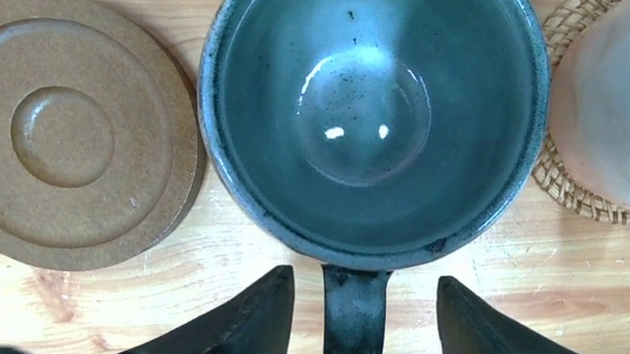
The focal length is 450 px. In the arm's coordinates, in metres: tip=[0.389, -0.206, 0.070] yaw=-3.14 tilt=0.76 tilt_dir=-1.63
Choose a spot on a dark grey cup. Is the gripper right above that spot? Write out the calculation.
Dark grey cup: pixel (370, 100)
Spot straight below the gripper: (363, 282)
Offset right in the image ~ 0.000 m
Offset up in the image ~ 0.057 m
Image right, in the arm's axes = (cos(yaw), sin(yaw)) = (cos(-3.14), sin(-3.14)) = (-1.000, -0.002)
Image up, in the arm's axes = (-sin(yaw), cos(yaw)) = (0.002, -1.000)
Move = offset right * image right + offset up * image up = 0.000 * (-1.000, -0.002) + 0.057 * (0.002, -1.000) = (0.000, -0.057) m
New position = tip + move = (0.389, -0.206) + (0.000, -0.057) = (0.389, -0.263) m
Distance to move = sqrt(0.000**2 + (-0.057)**2) = 0.057 m
Lined up (within 0.02 m)? 0.057 >= 0.02, so no
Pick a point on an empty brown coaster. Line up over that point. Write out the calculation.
Empty brown coaster: pixel (81, 134)
Spot straight below the gripper: (363, 282)
Offset right in the image ~ -0.116 m
Offset up in the image ~ 0.050 m
Image right, in the arm's axes = (cos(yaw), sin(yaw)) = (cos(-3.14), sin(-3.14)) = (-1.000, -0.002)
Image up, in the arm's axes = (-sin(yaw), cos(yaw)) = (0.002, -1.000)
Move = offset right * image right + offset up * image up = -0.116 * (-1.000, -0.002) + 0.050 * (0.002, -1.000) = (0.116, -0.050) m
New position = tip + move = (0.389, -0.206) + (0.116, -0.050) = (0.505, -0.256) m
Distance to move = sqrt(0.116**2 + (-0.050)**2) = 0.126 m
Lined up already (within 0.02 m)? 0.126 >= 0.02, so no
